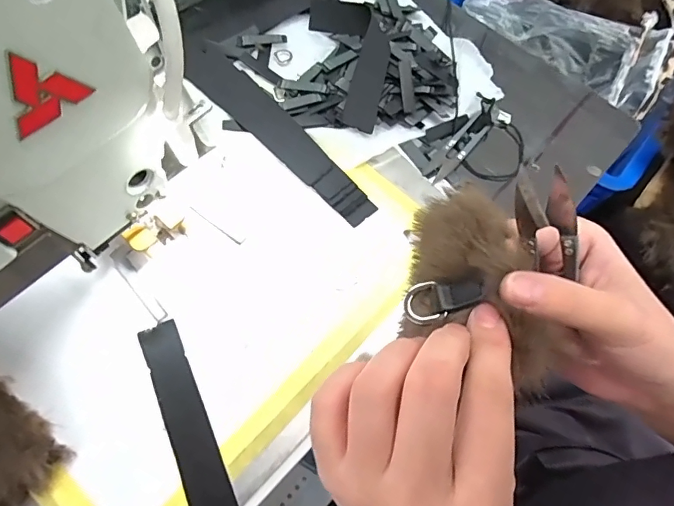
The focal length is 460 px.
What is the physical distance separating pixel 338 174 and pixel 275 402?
0.667 ft

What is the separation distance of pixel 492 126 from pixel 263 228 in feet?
0.784

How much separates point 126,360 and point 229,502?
0.128 m

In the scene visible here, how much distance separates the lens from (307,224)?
40.0 centimetres

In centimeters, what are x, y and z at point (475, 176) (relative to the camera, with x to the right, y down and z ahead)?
(12.9, -7.2, 42.7)

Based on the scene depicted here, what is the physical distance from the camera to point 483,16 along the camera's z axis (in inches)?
20.37

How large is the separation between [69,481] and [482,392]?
0.999 ft

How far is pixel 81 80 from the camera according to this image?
0.664 feet

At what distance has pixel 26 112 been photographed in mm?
193

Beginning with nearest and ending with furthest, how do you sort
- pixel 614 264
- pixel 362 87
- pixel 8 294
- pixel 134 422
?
pixel 614 264
pixel 134 422
pixel 8 294
pixel 362 87

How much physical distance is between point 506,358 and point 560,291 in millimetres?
36

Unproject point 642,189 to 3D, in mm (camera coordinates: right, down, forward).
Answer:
(343, -71, 516)

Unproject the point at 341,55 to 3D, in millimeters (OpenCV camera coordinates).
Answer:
(4, -198, 459)

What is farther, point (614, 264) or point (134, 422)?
point (134, 422)

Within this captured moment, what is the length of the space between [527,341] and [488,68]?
1.247 ft

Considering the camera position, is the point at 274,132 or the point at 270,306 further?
the point at 274,132

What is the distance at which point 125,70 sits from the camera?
8.66 inches

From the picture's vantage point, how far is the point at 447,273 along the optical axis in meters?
0.193

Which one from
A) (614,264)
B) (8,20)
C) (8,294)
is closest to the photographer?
(8,20)

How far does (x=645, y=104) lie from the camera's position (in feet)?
1.683

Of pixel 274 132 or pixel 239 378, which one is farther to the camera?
pixel 274 132

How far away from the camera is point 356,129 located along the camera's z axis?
1.383ft

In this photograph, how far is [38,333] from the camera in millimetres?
355
